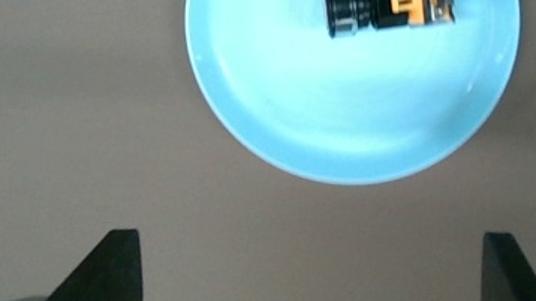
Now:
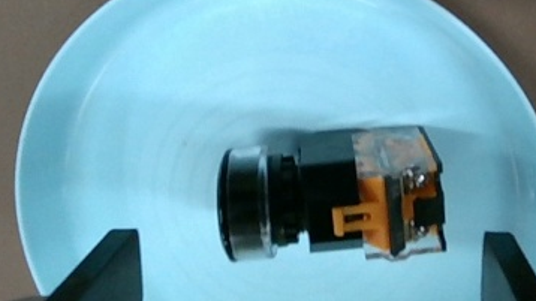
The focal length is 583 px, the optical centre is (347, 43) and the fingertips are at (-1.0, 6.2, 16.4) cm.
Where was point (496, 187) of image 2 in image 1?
out of view
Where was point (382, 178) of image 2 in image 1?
out of view
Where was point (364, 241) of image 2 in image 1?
[409, 18]
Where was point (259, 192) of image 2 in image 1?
out of view
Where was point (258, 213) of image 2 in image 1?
[349, 6]
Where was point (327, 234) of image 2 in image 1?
[388, 12]
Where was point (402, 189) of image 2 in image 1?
out of view
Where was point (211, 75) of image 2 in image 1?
out of view
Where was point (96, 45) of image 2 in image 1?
out of view
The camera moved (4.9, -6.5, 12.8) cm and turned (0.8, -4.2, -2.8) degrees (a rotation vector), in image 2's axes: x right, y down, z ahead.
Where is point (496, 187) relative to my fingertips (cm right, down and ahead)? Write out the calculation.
Same point in image 1: out of view, so can't triangulate
Depth by eye ~ 19.4 cm
Right of the camera = (x - centre x) * depth / focal length = (496 - 347) * 19.4 / 583 = 5.0 cm
Down from the camera = (y - centre y) * depth / focal length = (187 - 43) * 19.4 / 583 = 4.8 cm
From the fingertips = (right, down, depth) - fingertips = (5.0, 4.8, 19.4) - (-1.0, 6.2, 16.4) = (6.0, -1.4, 3.0) cm
Would the fingertips close on that exact spot? no
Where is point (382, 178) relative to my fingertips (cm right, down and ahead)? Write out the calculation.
Same point in image 1: out of view, so can't triangulate
Depth by eye ~ 16.7 cm
Right of the camera = (x - centre x) * depth / focal length = (382 - 347) * 16.7 / 583 = 1.0 cm
Down from the camera = (y - centre y) * depth / focal length = (178 - 43) * 16.7 / 583 = 3.9 cm
From the fingertips = (right, down, depth) - fingertips = (1.0, 3.9, 16.7) - (-1.0, 6.2, 16.4) = (2.0, -2.3, 0.3) cm
Would the fingertips close on that exact spot? no
